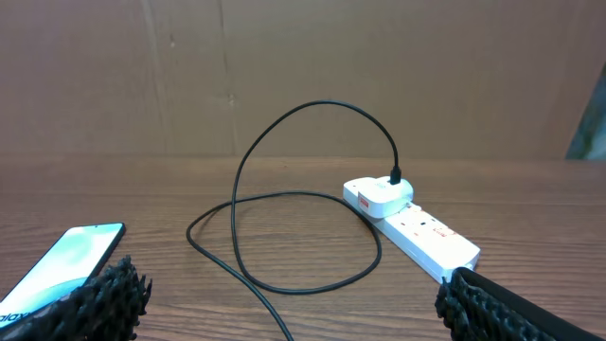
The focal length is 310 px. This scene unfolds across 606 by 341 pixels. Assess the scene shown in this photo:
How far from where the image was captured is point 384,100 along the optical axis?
580 mm

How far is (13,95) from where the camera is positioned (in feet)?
2.06

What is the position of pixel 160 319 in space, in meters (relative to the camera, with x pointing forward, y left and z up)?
(0.293, 0.134, -0.145)

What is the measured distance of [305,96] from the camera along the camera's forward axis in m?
0.59

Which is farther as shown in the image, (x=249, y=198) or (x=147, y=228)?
(x=249, y=198)

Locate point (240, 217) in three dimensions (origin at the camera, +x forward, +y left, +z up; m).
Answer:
(0.445, 0.087, -0.070)

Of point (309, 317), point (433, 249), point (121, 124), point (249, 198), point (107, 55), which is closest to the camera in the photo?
point (309, 317)

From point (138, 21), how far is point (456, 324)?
65.3 cm

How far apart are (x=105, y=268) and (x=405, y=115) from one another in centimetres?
53.5

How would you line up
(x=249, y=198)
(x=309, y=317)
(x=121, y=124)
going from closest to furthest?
(x=309, y=317)
(x=249, y=198)
(x=121, y=124)

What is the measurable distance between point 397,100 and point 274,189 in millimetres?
286

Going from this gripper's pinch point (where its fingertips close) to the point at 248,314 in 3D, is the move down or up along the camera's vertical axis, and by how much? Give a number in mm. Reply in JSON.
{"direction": "down", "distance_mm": 106}

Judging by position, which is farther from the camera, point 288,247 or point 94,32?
point 94,32

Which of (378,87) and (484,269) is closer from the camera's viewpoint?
(484,269)

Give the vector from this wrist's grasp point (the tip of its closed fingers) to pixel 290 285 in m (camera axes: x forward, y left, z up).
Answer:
(0.232, 0.011, -0.089)

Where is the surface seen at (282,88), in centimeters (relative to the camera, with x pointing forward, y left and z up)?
(58.4, 3.3, 15.3)

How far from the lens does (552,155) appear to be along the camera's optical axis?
59.8 centimetres

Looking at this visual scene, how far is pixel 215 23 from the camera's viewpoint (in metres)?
0.54

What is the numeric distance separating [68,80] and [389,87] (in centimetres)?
63.0

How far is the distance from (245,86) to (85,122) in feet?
1.17

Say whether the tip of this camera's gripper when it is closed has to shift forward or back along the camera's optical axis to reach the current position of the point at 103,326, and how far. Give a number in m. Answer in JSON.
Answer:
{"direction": "back", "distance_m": 0.019}

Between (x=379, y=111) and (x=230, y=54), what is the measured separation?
0.30 meters

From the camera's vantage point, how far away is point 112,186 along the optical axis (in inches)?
21.31

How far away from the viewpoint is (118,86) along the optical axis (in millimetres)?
605

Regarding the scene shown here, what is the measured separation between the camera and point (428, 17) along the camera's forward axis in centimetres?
51.4

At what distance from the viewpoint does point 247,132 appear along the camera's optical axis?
2.052 ft

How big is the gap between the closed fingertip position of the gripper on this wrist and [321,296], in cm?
23.9
